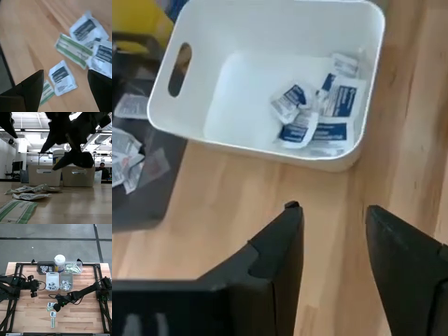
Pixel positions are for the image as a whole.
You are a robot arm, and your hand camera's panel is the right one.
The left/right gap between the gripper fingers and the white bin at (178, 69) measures 0.141 meters left.
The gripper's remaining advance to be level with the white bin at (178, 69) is 0.215 meters.
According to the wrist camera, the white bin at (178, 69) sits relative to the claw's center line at 0.048 meters up.
